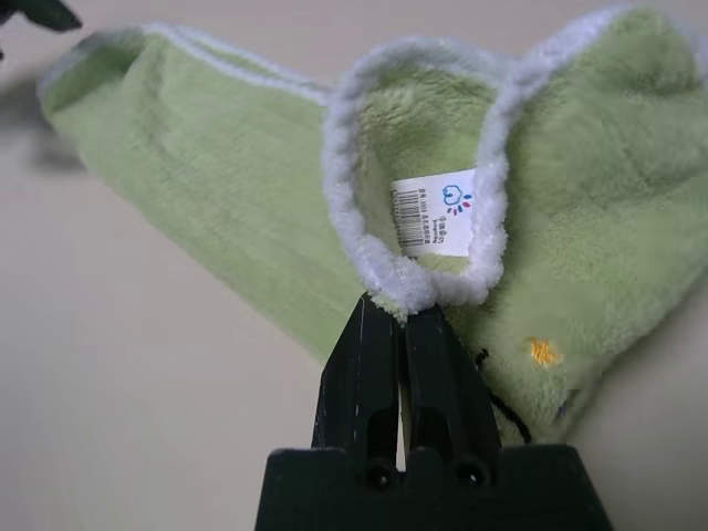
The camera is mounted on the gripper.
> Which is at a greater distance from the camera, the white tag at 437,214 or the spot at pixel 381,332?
The white tag at 437,214.
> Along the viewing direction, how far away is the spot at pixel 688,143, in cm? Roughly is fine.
13 cm.
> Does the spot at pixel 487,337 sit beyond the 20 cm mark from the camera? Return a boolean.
False
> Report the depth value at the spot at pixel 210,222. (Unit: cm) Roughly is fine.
21 cm.
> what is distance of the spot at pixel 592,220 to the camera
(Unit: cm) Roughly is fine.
13 cm.
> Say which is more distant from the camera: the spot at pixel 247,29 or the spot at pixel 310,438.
The spot at pixel 247,29.
